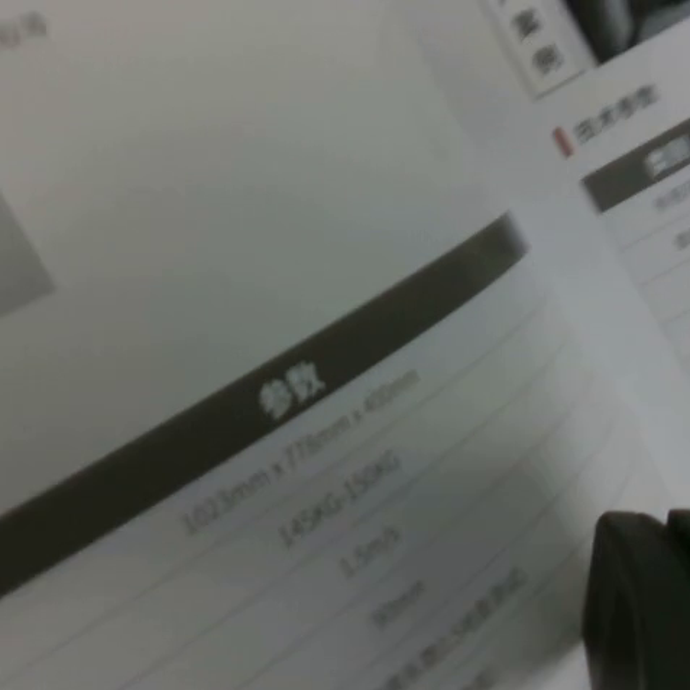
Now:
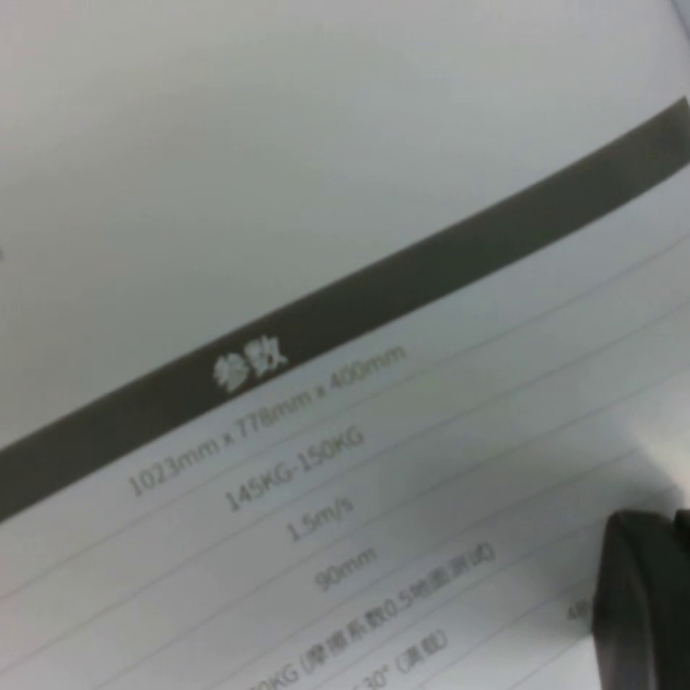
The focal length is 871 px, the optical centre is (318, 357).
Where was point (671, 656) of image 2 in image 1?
on the gripper
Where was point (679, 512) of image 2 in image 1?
on the gripper
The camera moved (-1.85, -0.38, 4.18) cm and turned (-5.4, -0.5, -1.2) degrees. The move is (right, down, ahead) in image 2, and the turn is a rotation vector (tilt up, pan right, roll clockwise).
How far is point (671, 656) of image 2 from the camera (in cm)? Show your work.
Match in image 1: it moves with the camera, so can't triangulate
Depth ≈ 7.8 cm
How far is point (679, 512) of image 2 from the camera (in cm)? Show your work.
Match in image 1: it moves with the camera, so can't triangulate
Depth ≈ 11.1 cm
